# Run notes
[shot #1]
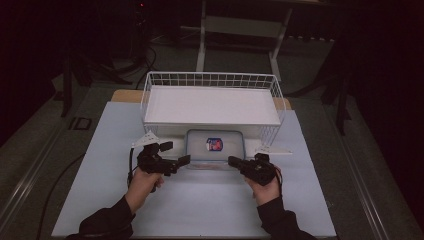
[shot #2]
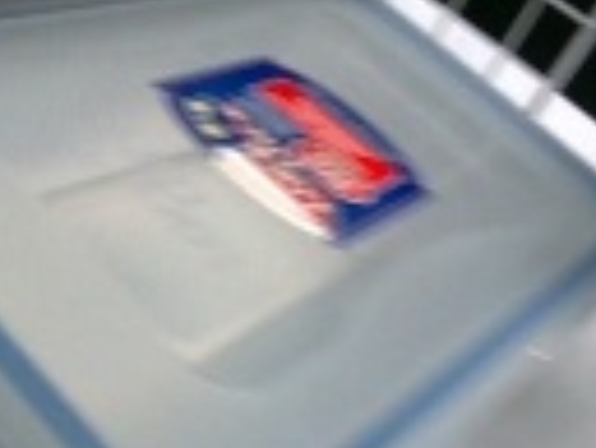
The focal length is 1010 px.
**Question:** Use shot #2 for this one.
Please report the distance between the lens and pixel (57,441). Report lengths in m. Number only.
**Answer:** 0.135

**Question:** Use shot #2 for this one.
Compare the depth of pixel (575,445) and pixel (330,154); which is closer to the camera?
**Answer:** pixel (330,154)

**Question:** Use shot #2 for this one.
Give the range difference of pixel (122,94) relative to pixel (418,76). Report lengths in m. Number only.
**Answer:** -0.060

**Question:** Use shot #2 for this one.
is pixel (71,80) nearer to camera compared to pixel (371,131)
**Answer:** yes

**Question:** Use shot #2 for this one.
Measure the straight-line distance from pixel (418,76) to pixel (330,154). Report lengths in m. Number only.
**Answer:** 0.053

